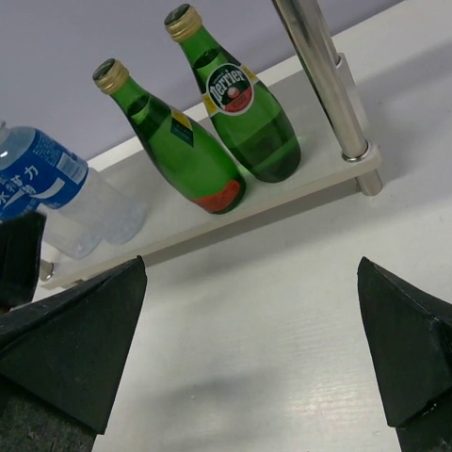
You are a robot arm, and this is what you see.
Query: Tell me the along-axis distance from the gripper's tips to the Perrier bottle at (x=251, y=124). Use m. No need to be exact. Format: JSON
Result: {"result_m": 0.20}
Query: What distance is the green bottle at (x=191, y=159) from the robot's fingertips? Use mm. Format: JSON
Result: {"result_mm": 229}
